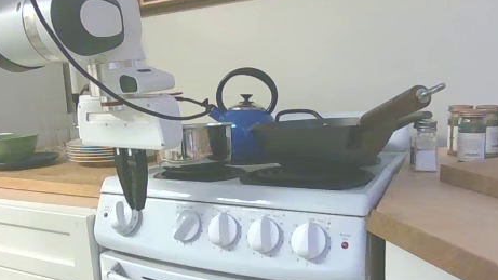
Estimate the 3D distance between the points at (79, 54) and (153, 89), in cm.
10.2
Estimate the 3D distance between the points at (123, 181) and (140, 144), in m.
0.086
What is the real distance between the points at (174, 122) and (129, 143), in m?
0.082
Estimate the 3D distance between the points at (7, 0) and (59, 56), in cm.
9.8
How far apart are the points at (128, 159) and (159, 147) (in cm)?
8.1
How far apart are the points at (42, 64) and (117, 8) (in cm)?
11.9
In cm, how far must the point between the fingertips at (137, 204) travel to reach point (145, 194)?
2.1
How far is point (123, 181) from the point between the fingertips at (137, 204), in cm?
4.3
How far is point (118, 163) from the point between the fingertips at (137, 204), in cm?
7.0
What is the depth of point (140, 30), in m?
0.612
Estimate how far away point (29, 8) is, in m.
0.497
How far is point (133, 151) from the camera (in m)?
0.627
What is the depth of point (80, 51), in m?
0.511
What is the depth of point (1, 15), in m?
0.518
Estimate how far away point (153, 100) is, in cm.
56.8
